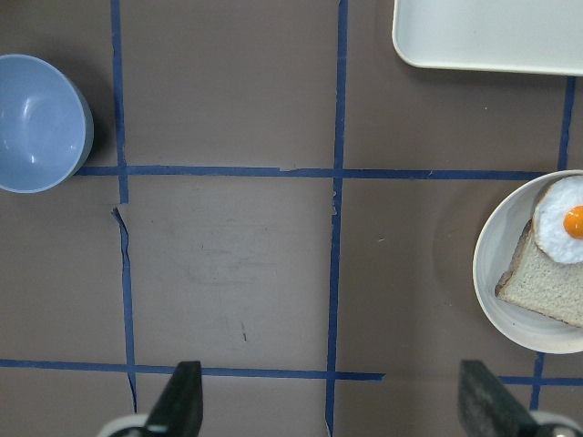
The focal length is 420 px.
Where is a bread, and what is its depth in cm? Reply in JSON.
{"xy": [543, 286], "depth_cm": 45.6}
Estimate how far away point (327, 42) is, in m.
0.44
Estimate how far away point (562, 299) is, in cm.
45.7
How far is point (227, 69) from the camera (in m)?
0.45
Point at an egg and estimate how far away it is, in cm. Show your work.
Location: (557, 218)
Edges: (557, 181), (557, 262)
Size in pixels = 262 − 181 = 81 px
Physical size ≈ 8.5 cm
Distance = focal length × physical size ÷ size in pixels = 420 × 8.5 ÷ 81 = 44.1 cm
